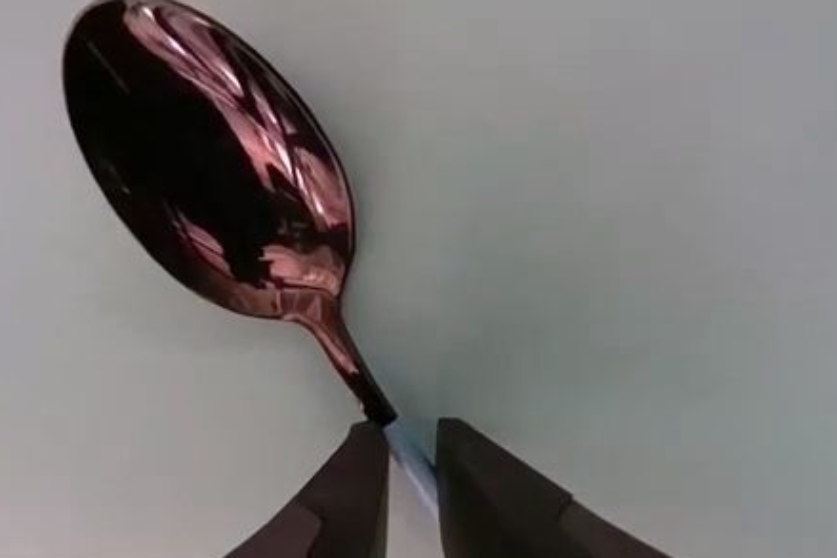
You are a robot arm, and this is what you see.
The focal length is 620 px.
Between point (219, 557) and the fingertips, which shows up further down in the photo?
point (219, 557)
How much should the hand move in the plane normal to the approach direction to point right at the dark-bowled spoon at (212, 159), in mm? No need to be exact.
34 left, 48 up
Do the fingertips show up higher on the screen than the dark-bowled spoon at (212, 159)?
no
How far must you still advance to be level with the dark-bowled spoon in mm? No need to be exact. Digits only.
15
